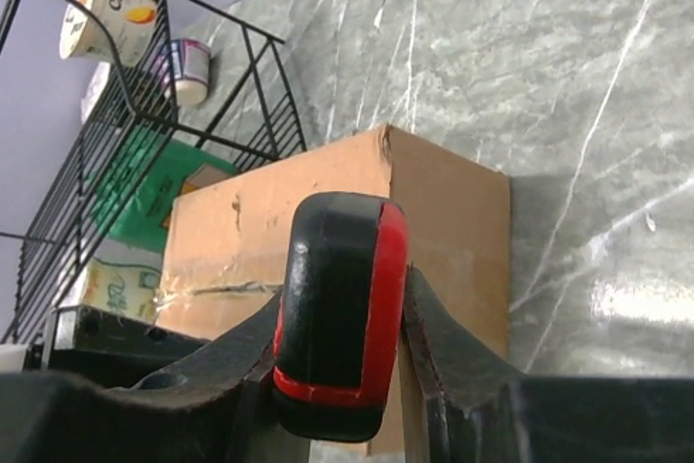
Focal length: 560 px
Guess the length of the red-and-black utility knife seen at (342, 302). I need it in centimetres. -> 4.1 cm
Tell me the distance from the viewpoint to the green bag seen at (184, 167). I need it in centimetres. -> 52.4 cm
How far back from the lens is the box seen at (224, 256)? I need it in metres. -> 0.388 m
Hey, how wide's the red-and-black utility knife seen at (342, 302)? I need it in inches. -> 0.8 in
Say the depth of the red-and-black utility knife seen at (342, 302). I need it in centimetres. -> 8.9 cm
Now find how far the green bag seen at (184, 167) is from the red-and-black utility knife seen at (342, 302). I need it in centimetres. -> 47.4 cm
